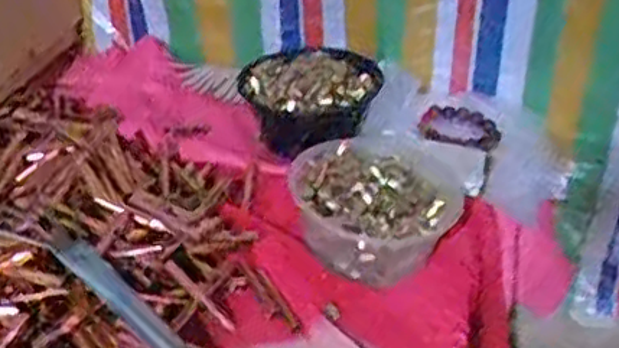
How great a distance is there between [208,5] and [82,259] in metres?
0.478

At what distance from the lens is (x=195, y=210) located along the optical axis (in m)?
0.859

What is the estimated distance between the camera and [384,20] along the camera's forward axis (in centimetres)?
103.7

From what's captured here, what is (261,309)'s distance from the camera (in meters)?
0.758

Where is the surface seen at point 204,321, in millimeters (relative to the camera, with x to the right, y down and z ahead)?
(-93, 130, 739)

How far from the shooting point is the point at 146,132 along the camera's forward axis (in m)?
0.970

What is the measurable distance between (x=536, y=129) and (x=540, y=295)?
24.6 centimetres

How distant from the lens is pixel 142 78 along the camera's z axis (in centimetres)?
115.9

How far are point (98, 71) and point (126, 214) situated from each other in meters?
0.458

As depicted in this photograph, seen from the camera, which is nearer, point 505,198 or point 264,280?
point 264,280

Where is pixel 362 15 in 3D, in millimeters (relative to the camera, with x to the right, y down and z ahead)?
(65, -193, 1045)

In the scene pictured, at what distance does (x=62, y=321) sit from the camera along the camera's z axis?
70.2 centimetres

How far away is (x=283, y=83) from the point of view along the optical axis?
95.2cm

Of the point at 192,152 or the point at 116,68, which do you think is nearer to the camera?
the point at 192,152

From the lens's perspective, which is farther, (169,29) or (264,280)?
(169,29)

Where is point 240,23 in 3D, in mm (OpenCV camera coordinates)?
(-88, -190, 1073)

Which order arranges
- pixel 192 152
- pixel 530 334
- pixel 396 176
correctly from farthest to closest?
1. pixel 530 334
2. pixel 192 152
3. pixel 396 176

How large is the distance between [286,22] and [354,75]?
0.132m

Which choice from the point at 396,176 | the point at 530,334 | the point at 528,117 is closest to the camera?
the point at 396,176

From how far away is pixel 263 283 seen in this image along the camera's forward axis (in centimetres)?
79.5

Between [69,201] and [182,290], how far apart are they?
0.486 feet

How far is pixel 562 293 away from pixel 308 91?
49.4 cm

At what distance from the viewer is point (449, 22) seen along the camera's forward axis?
997 millimetres
